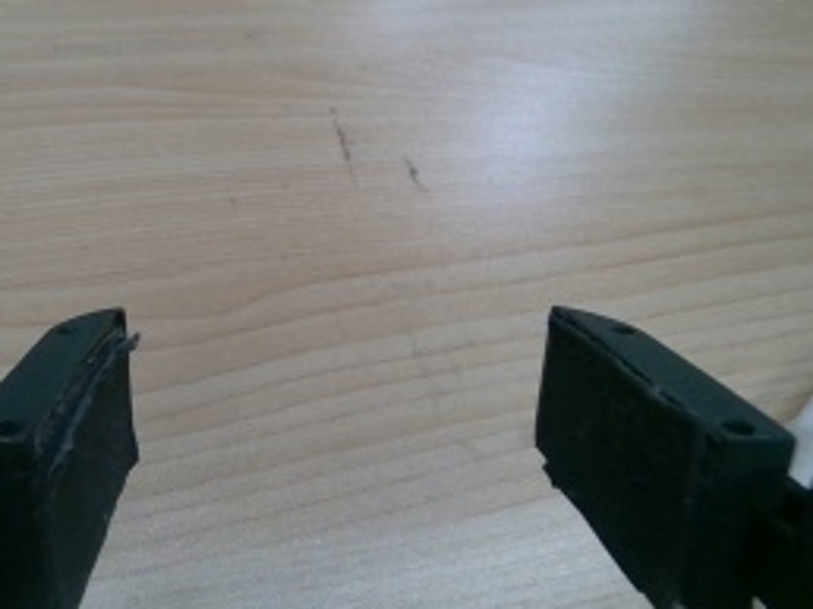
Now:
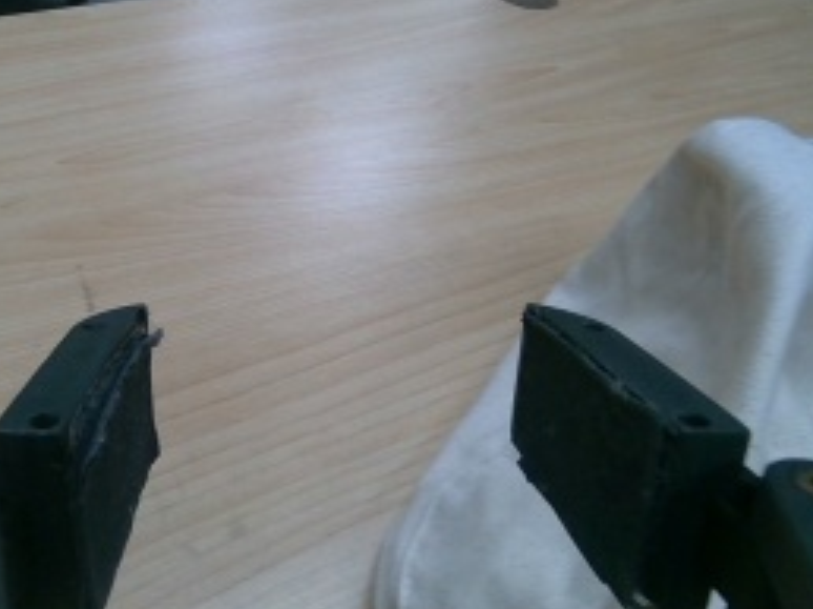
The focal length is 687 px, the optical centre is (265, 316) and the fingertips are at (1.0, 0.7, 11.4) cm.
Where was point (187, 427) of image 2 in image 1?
[462, 306]
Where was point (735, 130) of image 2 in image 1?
out of view
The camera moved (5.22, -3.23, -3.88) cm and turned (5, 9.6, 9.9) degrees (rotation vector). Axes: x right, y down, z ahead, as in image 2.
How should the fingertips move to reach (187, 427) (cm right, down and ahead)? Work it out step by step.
Same point in image 1: (462, 306)
Lens distortion: small
Without the rotation = (462, 306) rotated by (-5, -9.6, -9.9) degrees = (343, 342)
Parallax in x = 343 - 187 = 156 px
Pixels from centre = 343 - 265 = 78 px
Depth = (focal length * move right - pixels from centre * move ahead) / parallax = (687 * 5.22 - 78 * (-3.88)) / 156 = (3586.14 - (-302.64)) / 156 = 3888.78 / 156 = 24.9 cm
Right of the camera = (x - centre x) * depth / focal length = (187 - 265) * 24.9 / 687 = -2.8 cm
Down from the camera = (y - centre y) * depth / focal length = (427 - 316) * 24.9 / 687 = 4.0 cm
From the fingertips = (right, down, depth) - fingertips = (-2.8, 4.0, 24.9) - (1.0, 0.7, 11.4) = (-3.8, 3.3, 13.5) cm
Is that point where the fingertips would close? no
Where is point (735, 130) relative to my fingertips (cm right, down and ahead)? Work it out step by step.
Same point in image 1: out of view, so can't triangulate
Depth by eye: about 20.2 cm
Right of the camera: about 14.0 cm
Down from the camera: about -5.5 cm
From the fingertips = (right, down, depth) - fingertips = (14.0, -5.5, 20.2) - (1.0, 0.7, 11.4) = (13.0, -6.2, 8.8) cm
Is that point where the fingertips would close? no
